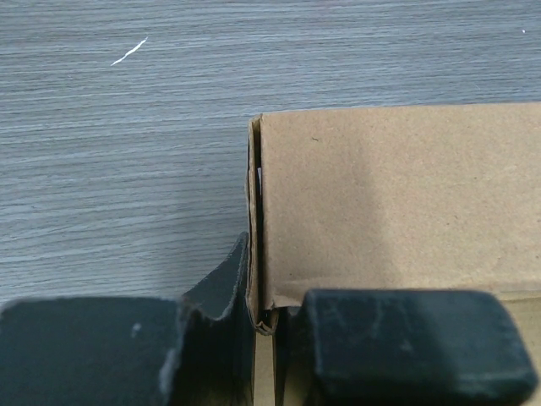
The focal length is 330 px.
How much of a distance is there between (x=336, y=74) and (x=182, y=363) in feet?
0.61

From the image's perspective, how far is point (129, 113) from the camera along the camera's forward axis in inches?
7.00

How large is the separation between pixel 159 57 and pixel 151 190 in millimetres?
78

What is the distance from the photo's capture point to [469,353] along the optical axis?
3.1 cm

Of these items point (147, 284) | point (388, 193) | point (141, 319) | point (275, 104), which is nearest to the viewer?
point (141, 319)

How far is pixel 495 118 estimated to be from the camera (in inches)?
3.32

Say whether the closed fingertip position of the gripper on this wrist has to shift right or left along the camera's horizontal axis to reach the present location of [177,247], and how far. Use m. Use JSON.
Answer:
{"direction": "left", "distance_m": 0.043}

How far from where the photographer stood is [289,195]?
0.260ft

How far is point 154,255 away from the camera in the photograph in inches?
6.37

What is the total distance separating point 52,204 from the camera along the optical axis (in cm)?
16.5

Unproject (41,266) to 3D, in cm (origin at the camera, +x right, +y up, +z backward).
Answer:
(-11.1, -3.0, -15.8)

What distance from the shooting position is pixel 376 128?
0.09 meters

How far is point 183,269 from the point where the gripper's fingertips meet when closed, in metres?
0.04

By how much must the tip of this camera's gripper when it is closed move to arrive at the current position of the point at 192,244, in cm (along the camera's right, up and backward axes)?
(-3.6, -0.2, -1.4)

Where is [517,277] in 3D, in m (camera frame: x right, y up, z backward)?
(0.054, -0.016, -0.072)

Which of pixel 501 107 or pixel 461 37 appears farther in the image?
pixel 461 37

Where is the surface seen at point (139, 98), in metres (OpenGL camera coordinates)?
(-0.072, 0.058, -0.180)

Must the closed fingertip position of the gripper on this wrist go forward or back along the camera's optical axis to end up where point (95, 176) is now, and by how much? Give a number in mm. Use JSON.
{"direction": "forward", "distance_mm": 20}

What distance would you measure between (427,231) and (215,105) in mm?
138

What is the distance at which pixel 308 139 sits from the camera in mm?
84

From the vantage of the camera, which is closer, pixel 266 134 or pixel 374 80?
pixel 266 134

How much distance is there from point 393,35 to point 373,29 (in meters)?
0.01

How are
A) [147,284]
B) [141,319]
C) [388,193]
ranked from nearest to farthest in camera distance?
[141,319]
[388,193]
[147,284]

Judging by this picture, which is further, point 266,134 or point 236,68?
point 236,68

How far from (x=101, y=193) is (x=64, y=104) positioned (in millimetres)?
56

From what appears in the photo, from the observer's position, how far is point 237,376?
64 mm

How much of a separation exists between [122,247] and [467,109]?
0.501ft
